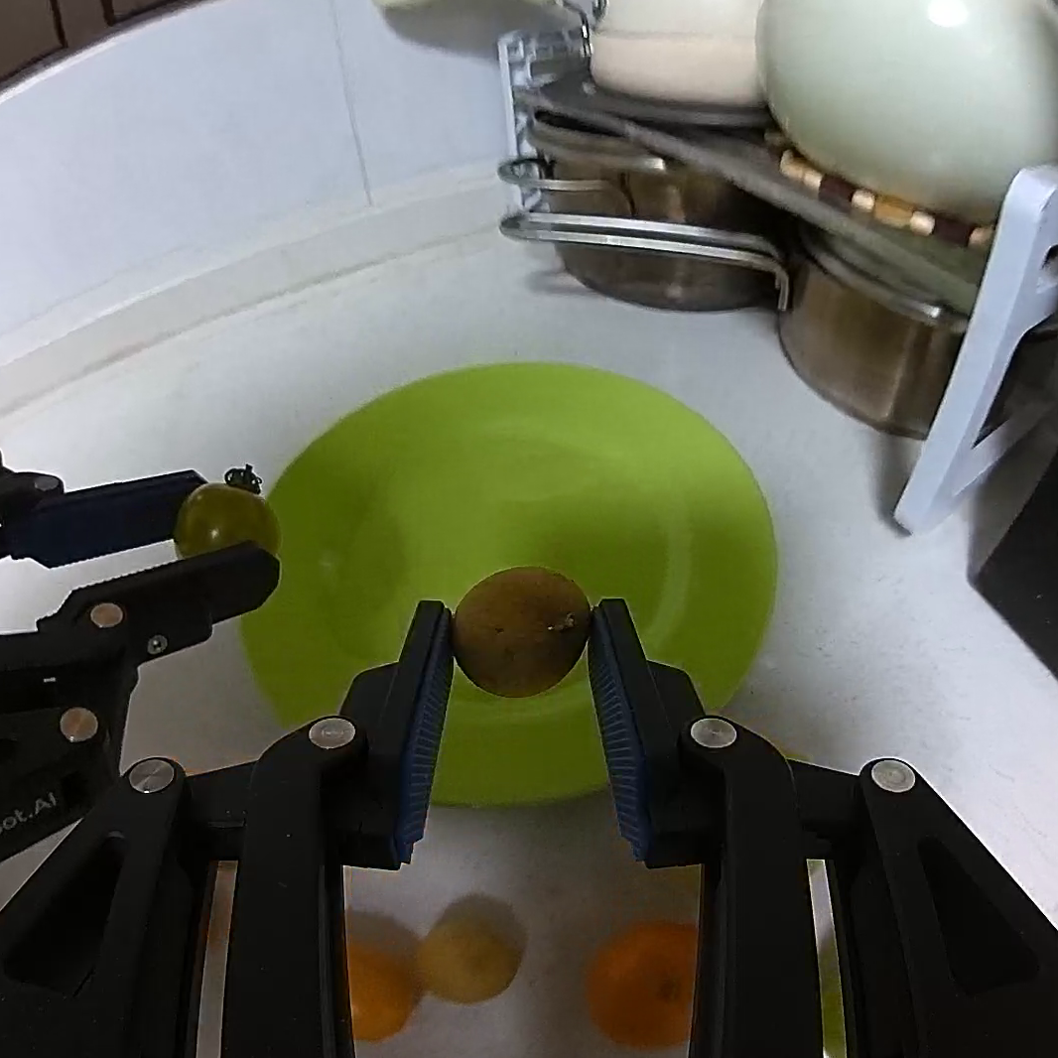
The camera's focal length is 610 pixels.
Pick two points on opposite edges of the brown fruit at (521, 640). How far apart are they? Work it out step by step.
Actual span ~ 2.6 cm
Opposite edges: (521, 567), (521, 698)
Apparent span = 698 - 567 = 131 px
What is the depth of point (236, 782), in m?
0.070
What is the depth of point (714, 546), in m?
0.233
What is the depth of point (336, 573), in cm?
25.0
